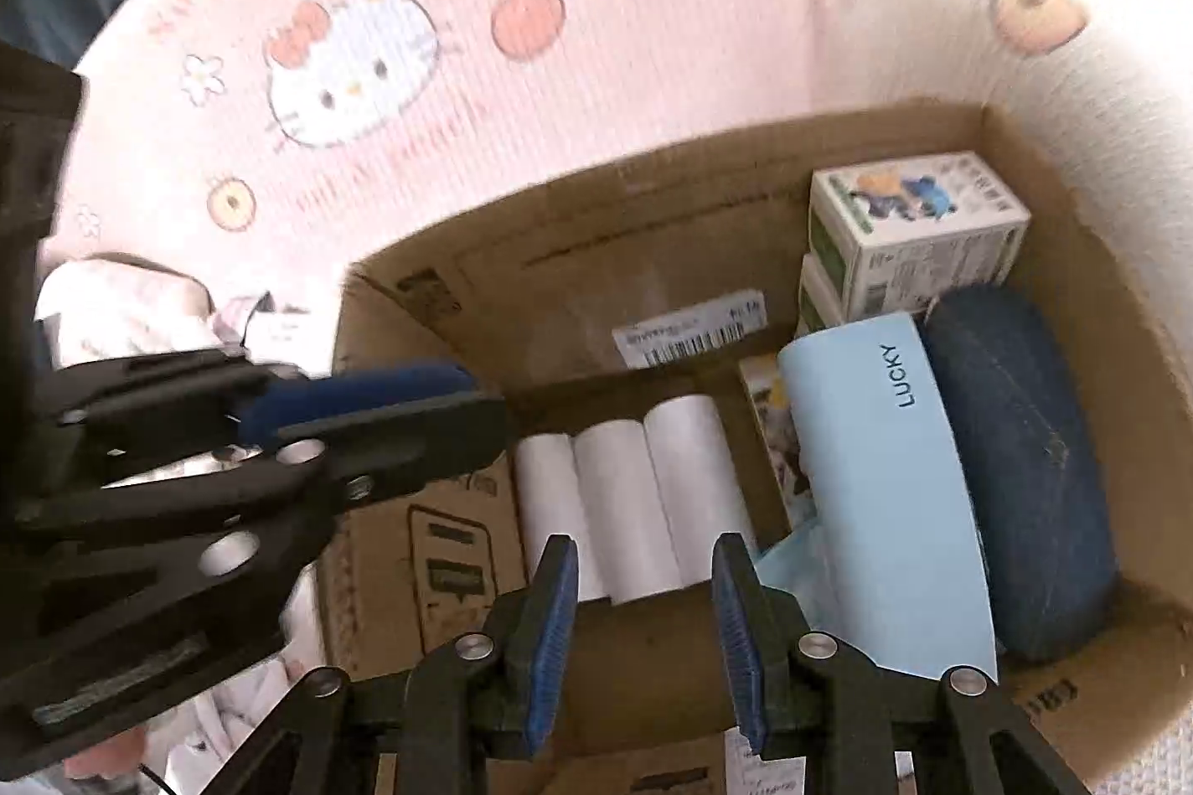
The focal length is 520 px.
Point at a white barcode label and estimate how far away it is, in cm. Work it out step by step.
Position in the image: (691, 338)
Endpoints: (619, 353), (766, 308)
Size in pixels = √((766 − 619)² + (353 − 308)²) = 154 px
Real size ≈ 8.3 cm
Depth = focal length × real size ÷ size in pixels = 520 × 8.3 ÷ 154 = 28.0 cm
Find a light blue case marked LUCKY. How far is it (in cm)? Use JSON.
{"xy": [884, 484], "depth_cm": 18.3}
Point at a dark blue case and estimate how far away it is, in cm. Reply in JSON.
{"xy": [1026, 451], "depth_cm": 16.7}
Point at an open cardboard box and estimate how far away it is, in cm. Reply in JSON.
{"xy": [406, 317], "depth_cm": 21.7}
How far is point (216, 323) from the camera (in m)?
0.41
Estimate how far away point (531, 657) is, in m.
0.08
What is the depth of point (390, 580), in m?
0.15
